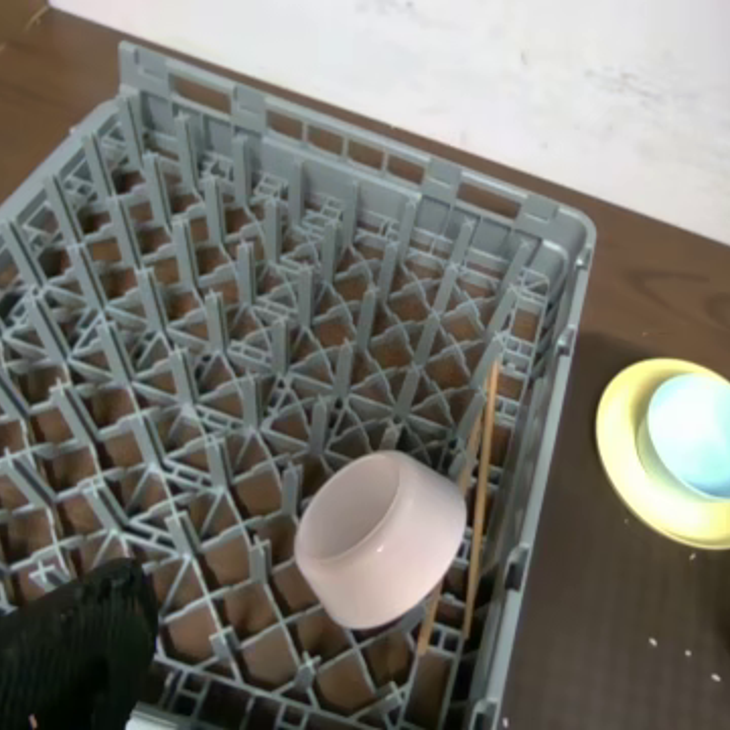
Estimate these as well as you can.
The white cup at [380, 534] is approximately 109 mm in width.
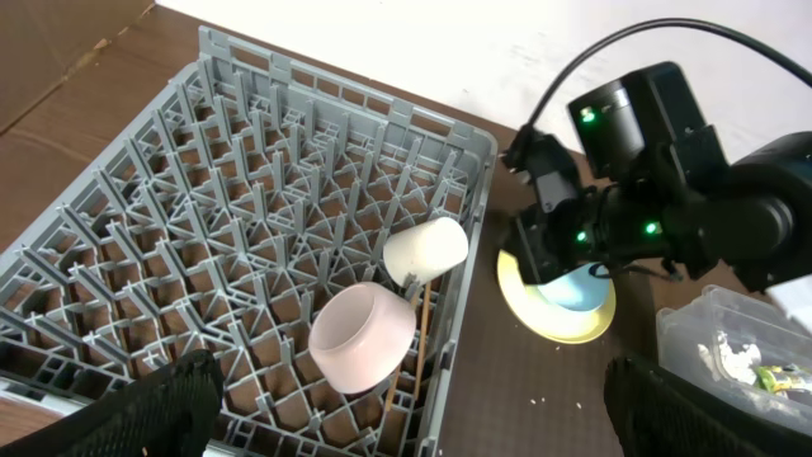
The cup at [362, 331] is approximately 108 mm in width.
